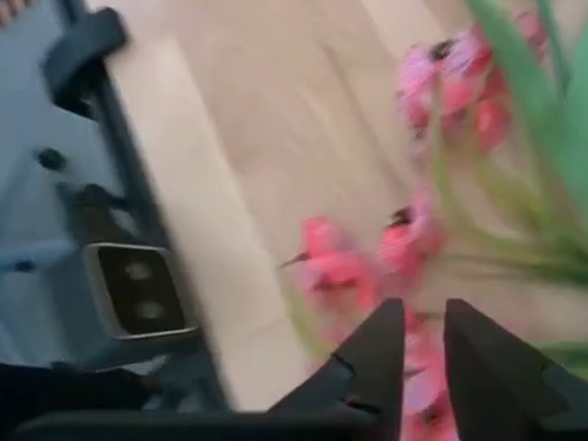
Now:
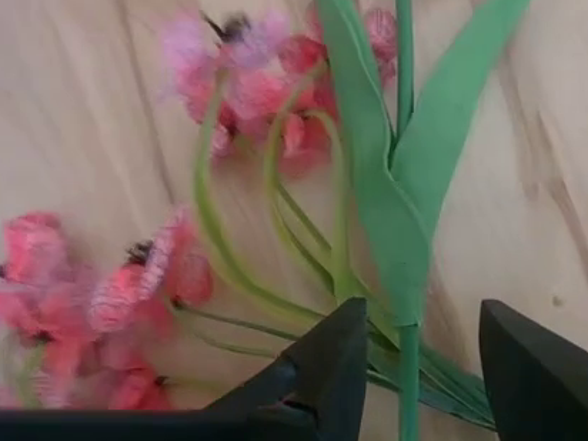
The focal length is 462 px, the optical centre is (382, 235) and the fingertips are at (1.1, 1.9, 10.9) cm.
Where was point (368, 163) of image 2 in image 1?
[546, 116]
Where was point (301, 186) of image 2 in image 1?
[498, 149]
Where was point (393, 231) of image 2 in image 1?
[580, 160]
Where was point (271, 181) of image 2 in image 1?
[473, 153]
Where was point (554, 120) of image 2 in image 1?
out of view
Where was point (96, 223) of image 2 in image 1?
[351, 214]
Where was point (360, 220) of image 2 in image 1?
[551, 158]
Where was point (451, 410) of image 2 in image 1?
out of view
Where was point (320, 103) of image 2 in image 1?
[495, 89]
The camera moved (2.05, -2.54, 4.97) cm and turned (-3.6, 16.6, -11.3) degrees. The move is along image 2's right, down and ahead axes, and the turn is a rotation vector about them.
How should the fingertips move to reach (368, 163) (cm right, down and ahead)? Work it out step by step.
Same point in image 1: (546, 116)
Lens distortion: small
With the camera's turn undone = (546, 116) rotated by (3.6, -16.6, 11.3) degrees = (429, 113)
Disparity in x = 429 − 368 = 61 px
Pixels from centre = 429 − 382 = 47 px
Depth = (focal length × move right − pixels from centre × move ahead) ÷ disparity = (462 × 2.05 − 47 × 4.97) ÷ 61 = (947.1 − 233.59) ÷ 61 = 713.51 ÷ 61 = 11.7 cm
Right of the camera = (x − centre x) × depth ÷ focal length = (368 − 382) × 11.7 ÷ 462 = -0.4 cm
Down from the camera = (y − centre y) × depth ÷ focal length = (163 − 235) × 11.7 ÷ 462 = -1.8 cm
From the fingertips = (right, down, depth) − fingertips = (-0.4, -1.8, 11.7) − (1.1, 1.9, 10.9) = (-1.5, -3.7, 0.8) cm
Between the fingers? no
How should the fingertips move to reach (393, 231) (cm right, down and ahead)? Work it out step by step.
Same point in image 1: (580, 160)
Lens distortion: small
With the camera's turn undone = (580, 160) rotated by (3.6, -16.6, 11.3) degrees = (450, 162)
Disparity in y = 162 − 231 = -69 px
Pixels from centre = 162 − 235 = -73 px
Depth = (focal length × move down − pixels from centre × move ahead) ÷ disparity = (462 × (-2.54) − (-73) × 4.97) ÷ (-69) = (-1173.48 − (-362.81)) ÷ (-69) = -810.67 ÷ (-69) = 11.7 cm
Right of the camera = (x − centre x) × depth ÷ focal length = (393 − 382) × 11.7 ÷ 462 = 0.3 cm
Down from the camera = (y − centre y) × depth ÷ focal length = (231 − 235) × 11.7 ÷ 462 = -0.1 cm
From the fingertips = (right, down, depth) − fingertips = (0.3, -0.1, 11.7) − (1.1, 1.9, 10.9) = (-0.8, -2.0, 0.8) cm
Between the fingers? maybe
